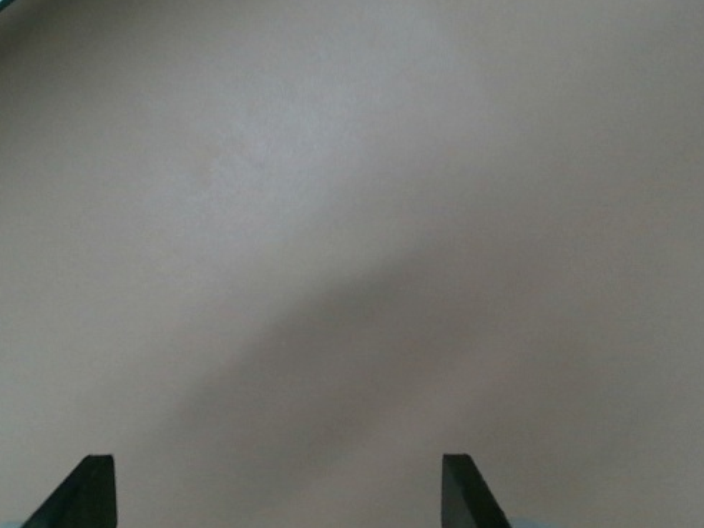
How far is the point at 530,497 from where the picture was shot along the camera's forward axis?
520mm

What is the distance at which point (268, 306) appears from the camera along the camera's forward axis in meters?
0.477

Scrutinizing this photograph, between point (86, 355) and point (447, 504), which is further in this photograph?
point (86, 355)

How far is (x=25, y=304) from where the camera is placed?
1.490 feet

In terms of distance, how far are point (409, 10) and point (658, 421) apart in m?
0.429

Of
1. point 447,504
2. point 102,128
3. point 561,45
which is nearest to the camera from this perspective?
point 447,504

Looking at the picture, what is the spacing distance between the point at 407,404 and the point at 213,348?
0.177 metres

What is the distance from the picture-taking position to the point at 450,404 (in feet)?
1.650

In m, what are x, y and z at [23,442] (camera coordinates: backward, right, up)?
(-0.466, -0.287, -0.157)

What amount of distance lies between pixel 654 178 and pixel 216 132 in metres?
0.383

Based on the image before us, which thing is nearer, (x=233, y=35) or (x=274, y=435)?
(x=233, y=35)

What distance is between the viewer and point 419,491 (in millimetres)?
509

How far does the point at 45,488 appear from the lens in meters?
0.473

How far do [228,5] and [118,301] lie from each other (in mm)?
266

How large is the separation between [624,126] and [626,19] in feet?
0.298

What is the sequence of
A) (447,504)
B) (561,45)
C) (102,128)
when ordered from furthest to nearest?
(561,45) > (102,128) > (447,504)

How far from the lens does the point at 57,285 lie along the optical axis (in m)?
0.456

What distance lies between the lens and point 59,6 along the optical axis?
0.433 m

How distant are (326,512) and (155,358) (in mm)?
207

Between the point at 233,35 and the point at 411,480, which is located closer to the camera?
the point at 233,35

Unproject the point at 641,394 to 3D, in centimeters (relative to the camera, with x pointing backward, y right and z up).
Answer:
(-52.1, 26.2, -11.8)

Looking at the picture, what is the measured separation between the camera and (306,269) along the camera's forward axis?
477 mm

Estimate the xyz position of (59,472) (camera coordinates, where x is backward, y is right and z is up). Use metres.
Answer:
(-0.472, -0.258, -0.184)
